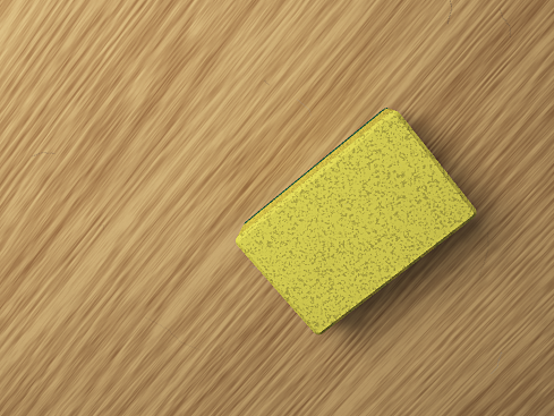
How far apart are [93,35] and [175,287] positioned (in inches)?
5.45

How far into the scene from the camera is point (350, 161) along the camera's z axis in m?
0.271

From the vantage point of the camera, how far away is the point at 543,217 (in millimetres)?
303

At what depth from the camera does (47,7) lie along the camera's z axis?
29.9cm

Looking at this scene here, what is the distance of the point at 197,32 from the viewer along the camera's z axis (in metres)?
0.296

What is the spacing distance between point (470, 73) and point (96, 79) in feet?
0.628

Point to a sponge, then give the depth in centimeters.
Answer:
(355, 221), 27.7 centimeters

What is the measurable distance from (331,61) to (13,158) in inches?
6.90

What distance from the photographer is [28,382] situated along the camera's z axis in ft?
1.130

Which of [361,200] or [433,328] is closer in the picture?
[361,200]

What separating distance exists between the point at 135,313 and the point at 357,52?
18.6cm

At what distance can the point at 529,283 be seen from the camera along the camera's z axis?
0.311 m

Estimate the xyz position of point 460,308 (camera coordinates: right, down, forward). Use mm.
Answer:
(101, 55, 317)

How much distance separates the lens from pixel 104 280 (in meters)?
0.328

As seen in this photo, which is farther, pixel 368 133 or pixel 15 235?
pixel 15 235

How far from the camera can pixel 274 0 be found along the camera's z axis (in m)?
0.290

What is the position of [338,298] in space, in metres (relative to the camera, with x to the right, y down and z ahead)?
(0.030, 0.044, 0.286)
